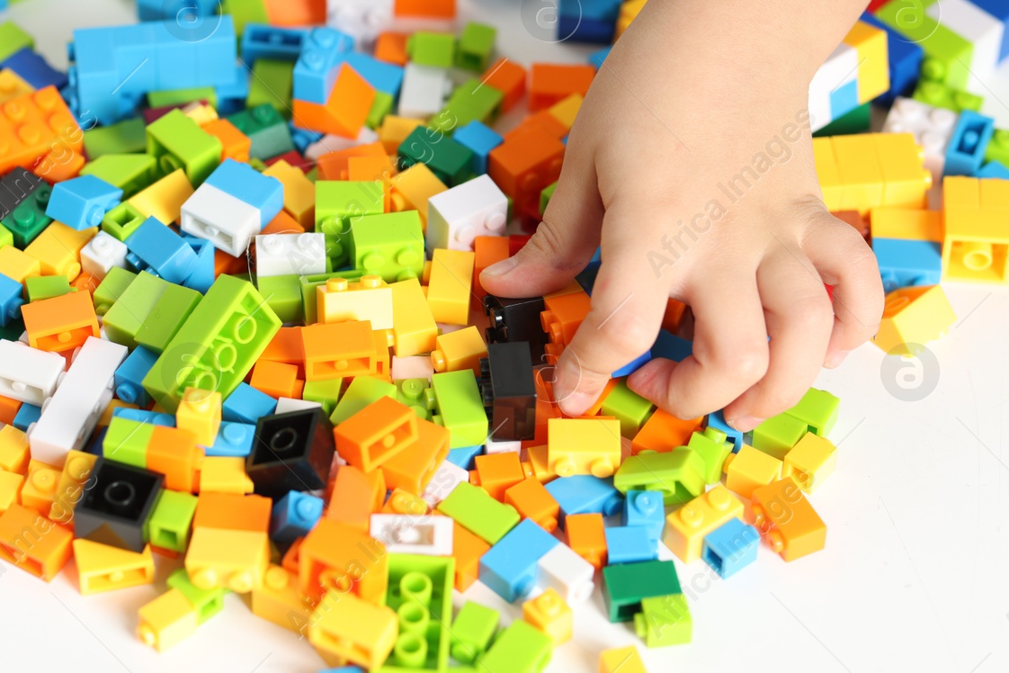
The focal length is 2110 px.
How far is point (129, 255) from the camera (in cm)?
46.8
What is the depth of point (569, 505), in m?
0.432
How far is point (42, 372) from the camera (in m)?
0.439
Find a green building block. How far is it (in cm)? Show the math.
Location: (215, 344)
Edges: (157, 401), (261, 296)
Size in the image = sqrt((261 - 157)^2 + (401 - 296)^2) = 148 px
Physical size: about 3.1 cm
Distance from the camera = focal length * physical size / size in the image = 2110 * 3.1 / 148 = 44.2 cm
